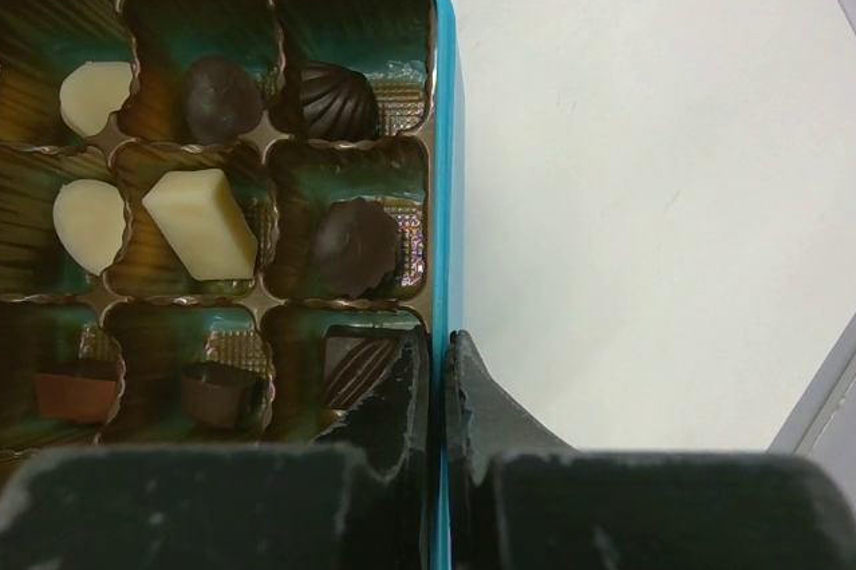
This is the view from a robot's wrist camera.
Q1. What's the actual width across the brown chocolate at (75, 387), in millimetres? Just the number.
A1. 23

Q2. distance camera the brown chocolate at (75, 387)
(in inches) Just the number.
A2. 6.9

